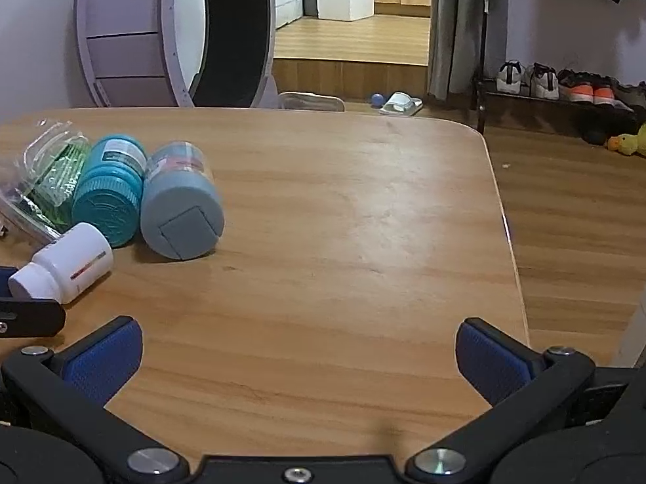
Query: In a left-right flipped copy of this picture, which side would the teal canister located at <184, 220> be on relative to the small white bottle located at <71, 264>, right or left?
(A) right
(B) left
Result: (B)
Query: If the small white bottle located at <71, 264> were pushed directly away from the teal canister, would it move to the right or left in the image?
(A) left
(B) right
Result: (A)
